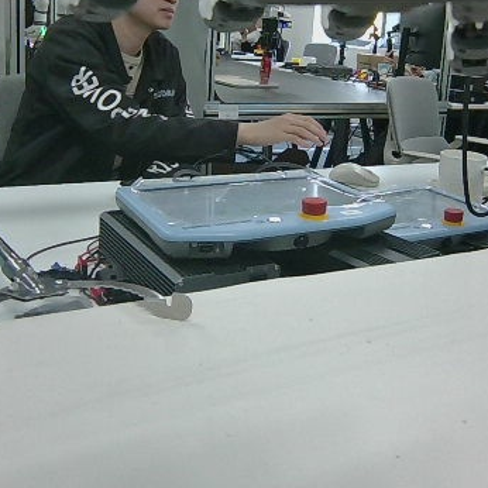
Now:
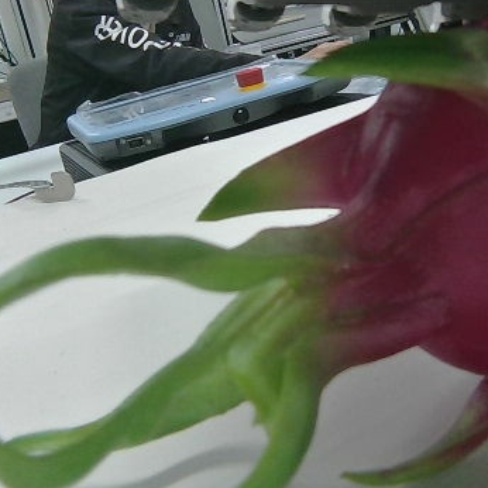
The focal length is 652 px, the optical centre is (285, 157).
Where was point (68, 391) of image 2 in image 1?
out of view
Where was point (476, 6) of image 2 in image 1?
on the gripper
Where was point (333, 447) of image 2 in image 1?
out of view
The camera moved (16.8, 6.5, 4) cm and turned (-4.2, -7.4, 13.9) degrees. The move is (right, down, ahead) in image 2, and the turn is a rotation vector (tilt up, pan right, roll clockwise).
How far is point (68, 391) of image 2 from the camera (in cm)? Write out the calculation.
Match in image 1: out of view, so can't triangulate
Depth ≈ 23.2 cm
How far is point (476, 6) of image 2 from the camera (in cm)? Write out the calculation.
Match in image 1: it moves with the camera, so can't triangulate
Depth ≈ 10.6 cm
